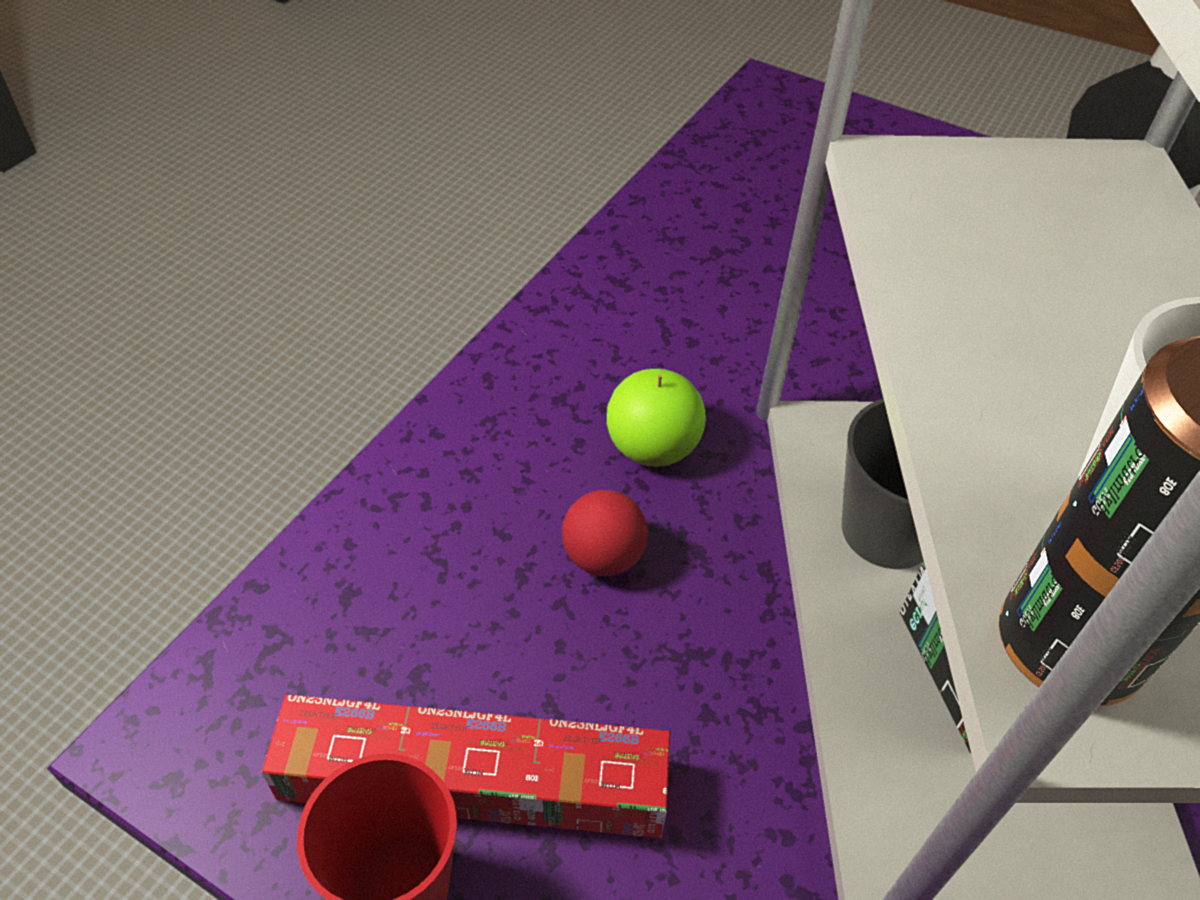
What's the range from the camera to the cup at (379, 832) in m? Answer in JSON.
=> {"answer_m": 0.545}
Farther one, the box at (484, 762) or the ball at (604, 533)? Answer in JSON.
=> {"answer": "ball"}
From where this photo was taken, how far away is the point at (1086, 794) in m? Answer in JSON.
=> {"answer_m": 0.355}
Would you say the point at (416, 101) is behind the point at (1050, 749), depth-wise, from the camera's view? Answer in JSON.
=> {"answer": true}
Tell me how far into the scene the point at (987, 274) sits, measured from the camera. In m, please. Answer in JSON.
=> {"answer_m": 0.516}
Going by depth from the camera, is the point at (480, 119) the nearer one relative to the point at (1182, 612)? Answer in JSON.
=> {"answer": false}
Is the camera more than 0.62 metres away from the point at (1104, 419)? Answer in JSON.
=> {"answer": false}
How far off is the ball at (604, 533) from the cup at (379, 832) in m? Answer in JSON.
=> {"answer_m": 0.209}
